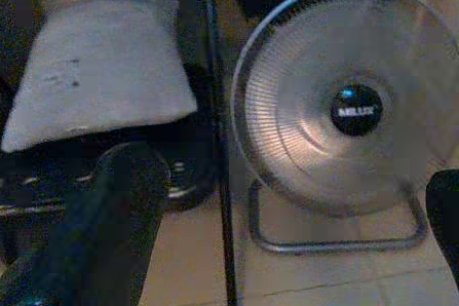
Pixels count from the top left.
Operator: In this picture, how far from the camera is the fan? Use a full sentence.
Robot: In camera coordinates, the fan has a depth of 0.724 meters.
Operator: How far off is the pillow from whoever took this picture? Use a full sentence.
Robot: Measured from the camera, the pillow is 0.634 meters away.
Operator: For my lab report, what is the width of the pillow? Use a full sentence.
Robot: The span of the pillow from edge to edge is 0.240 meters.
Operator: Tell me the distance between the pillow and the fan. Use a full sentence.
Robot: The actual distance between the pillow and the fan is close to 0.407 meters.
